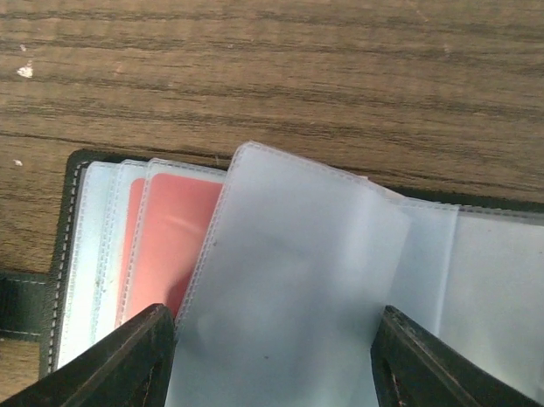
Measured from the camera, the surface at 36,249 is 11.0 centimetres away.
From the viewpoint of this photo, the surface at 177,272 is 9.7 centimetres away.
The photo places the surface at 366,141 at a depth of 10.6 centimetres.
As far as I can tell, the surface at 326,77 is 10.6 centimetres from the camera.
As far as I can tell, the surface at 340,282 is 9.2 centimetres from the camera.
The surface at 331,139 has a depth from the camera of 10.6 centimetres.
